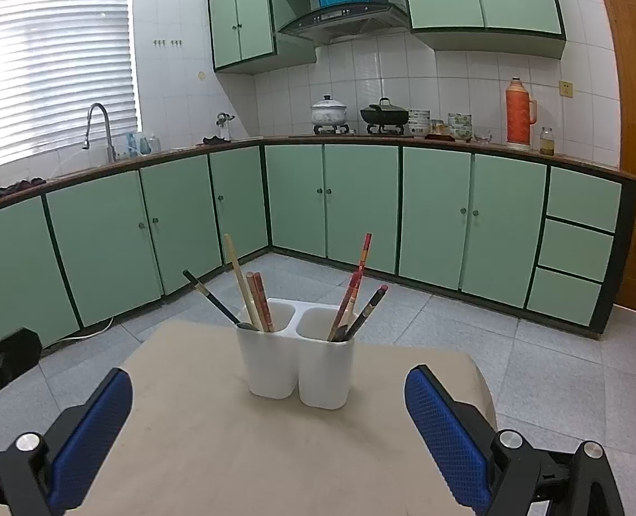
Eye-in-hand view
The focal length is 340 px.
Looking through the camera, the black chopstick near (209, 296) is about 0.367 metres away.
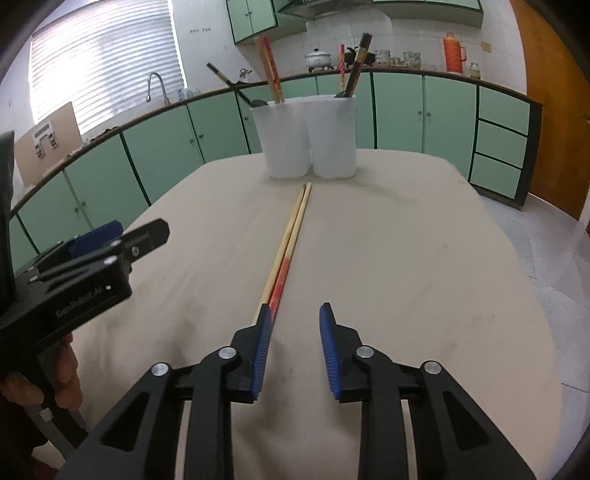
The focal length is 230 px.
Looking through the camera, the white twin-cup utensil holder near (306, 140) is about 0.305 metres away.
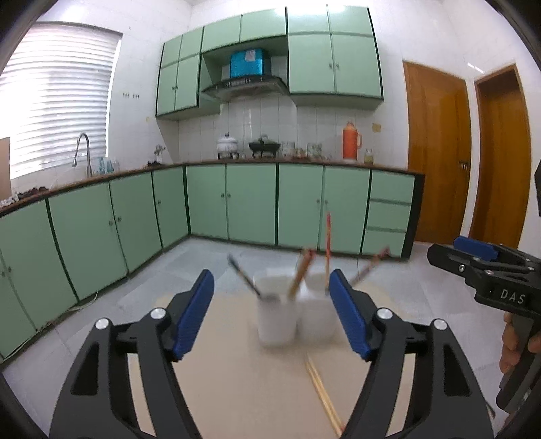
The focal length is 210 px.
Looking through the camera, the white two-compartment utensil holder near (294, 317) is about 0.310 metres away.
